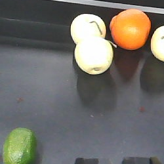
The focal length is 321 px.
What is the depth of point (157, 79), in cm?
71.8
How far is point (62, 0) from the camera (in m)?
0.777
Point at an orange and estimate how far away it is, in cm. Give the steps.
Position in the image: (130, 29)
Edge pixels: (130, 8), (130, 49)
Size in the image = 49 - 8 = 41 px
Physical size ≈ 9.3 cm
Distance from the camera = focal length × physical size / size in the image = 321 × 9.3 / 41 = 72.8 cm
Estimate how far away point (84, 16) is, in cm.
73.8
